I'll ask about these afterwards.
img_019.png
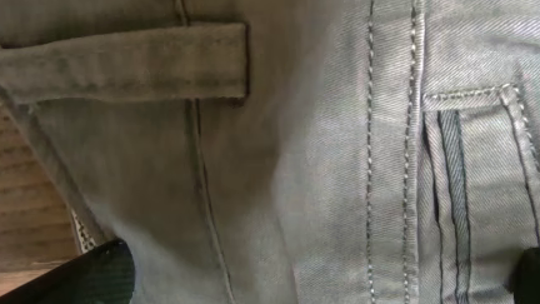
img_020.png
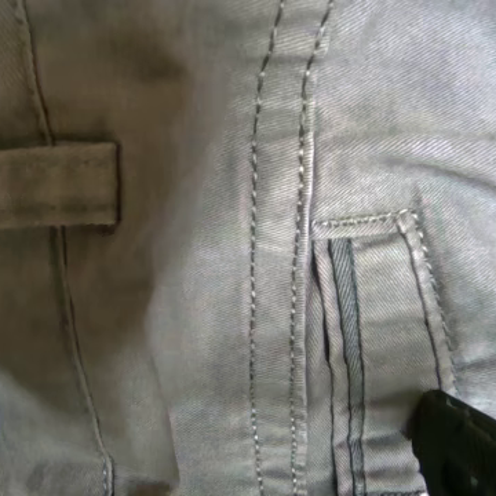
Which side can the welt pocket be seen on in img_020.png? left
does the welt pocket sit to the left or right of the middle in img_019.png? left
